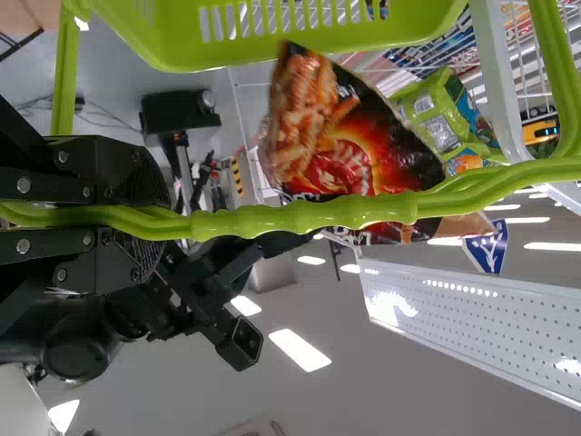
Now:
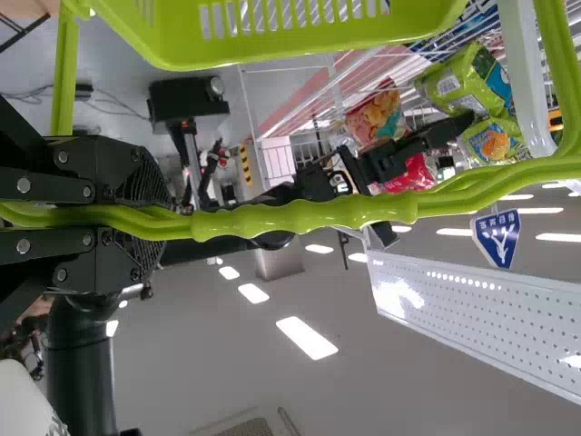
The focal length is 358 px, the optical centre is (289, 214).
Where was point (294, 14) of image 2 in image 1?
moved
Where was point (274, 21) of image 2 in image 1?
moved
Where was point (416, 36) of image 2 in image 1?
moved
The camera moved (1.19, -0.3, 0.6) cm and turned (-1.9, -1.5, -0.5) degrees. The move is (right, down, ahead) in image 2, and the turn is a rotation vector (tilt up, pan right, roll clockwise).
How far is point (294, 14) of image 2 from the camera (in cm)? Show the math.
In image 1: it moved, so can't triangulate
Estimated depth ≈ 28.9 cm
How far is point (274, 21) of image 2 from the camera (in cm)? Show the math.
In image 1: it moved, so can't triangulate
Estimated depth ≈ 29.8 cm
